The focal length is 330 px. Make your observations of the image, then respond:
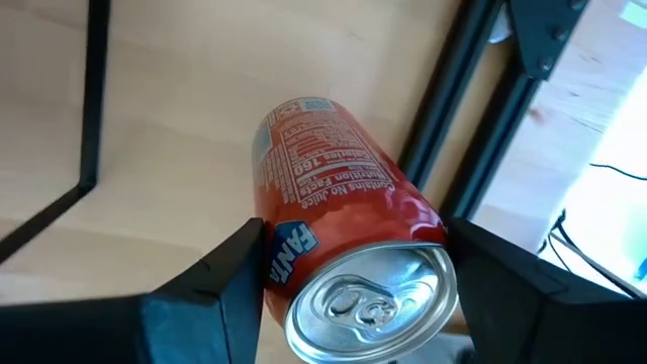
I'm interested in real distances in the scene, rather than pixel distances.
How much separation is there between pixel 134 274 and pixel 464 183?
0.905ft

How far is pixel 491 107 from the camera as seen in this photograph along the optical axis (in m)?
0.258

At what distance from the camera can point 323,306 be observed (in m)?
0.091

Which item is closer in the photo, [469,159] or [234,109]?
[234,109]

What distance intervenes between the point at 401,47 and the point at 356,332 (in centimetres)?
19.8

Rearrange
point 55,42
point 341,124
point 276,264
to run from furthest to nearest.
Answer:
point 55,42
point 341,124
point 276,264

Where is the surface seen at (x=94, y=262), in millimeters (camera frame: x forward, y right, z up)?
(252, -177, -62)

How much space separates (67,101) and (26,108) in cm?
2.5

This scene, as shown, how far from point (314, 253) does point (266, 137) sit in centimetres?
6.4

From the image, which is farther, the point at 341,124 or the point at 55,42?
the point at 55,42

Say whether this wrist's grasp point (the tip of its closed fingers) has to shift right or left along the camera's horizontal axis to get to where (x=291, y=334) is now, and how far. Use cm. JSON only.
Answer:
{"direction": "left", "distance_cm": 2.0}

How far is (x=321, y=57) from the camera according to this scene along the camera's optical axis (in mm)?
226

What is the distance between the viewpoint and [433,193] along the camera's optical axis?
0.914 ft

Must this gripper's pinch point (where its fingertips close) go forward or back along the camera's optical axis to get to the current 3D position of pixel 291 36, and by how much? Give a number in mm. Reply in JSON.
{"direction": "forward", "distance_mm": 109}

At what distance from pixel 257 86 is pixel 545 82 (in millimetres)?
225

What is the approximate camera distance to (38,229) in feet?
0.767

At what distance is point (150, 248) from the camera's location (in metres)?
0.256

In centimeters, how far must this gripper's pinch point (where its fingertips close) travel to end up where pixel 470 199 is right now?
19.8

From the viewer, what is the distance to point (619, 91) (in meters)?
0.276

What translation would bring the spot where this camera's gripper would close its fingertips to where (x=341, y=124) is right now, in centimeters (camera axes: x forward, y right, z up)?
(1.7, -0.4, 4.0)

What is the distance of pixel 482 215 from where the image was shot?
294 mm

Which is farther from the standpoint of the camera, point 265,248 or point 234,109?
point 234,109

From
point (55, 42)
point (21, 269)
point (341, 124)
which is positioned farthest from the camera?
point (21, 269)

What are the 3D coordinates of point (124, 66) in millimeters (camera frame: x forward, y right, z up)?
(208, -127, 73)

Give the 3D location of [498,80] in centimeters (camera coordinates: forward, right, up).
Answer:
(25.3, 13.3, 7.8)

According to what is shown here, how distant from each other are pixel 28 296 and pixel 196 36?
238 millimetres

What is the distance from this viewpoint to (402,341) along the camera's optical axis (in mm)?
106
